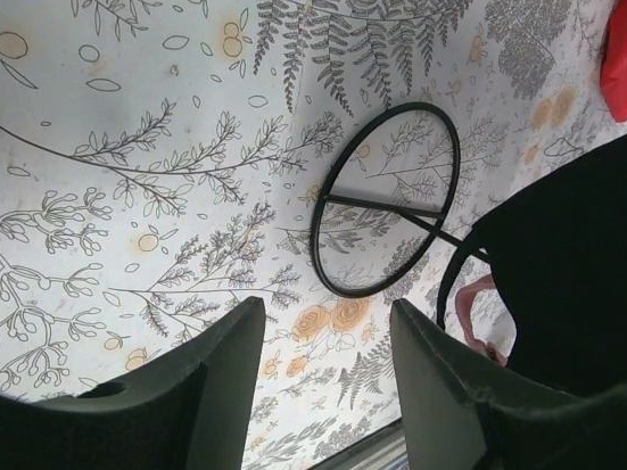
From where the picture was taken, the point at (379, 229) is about 0.31 m away.
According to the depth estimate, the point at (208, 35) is 0.18 m from the camera.
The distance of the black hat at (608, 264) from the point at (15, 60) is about 0.25 m.
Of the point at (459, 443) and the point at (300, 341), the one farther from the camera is the point at (300, 341).
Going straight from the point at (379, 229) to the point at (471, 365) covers 0.23 m.
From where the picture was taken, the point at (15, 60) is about 0.15 m away.
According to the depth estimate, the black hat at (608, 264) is 0.20 m from the camera.
